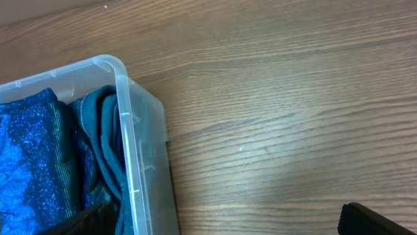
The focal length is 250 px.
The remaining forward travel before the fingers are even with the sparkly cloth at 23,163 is 0.155 m.
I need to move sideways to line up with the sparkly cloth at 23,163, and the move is 0.226 m to the left.
